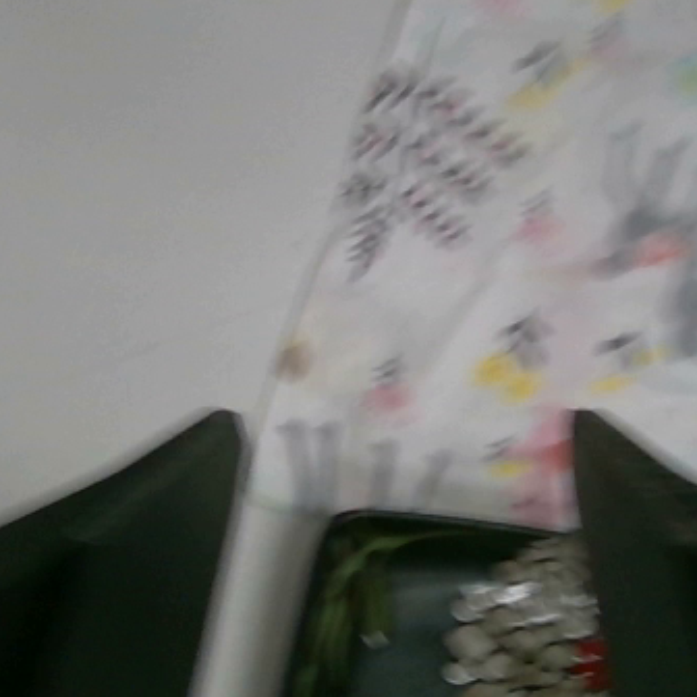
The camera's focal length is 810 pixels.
how far in front of the tool tip is the point at pixel (x=488, y=656), along the approach
(in meters) A rough figure will do. 0.03 metres
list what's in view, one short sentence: A white surface, a white cloth with a colorful print, and a dark tray holding something green and leafy, a bunch of pale rounded pieces and something red, with dark gripper jaws at the edges.
The gripper needs to line up with the point at pixel (x=488, y=656); what side-to-side move does that take? (in meters) A rough figure will do. right: 0.03 metres
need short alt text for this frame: Blurry wrist-camera view of a dark tray beside printed fabric
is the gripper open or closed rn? Open
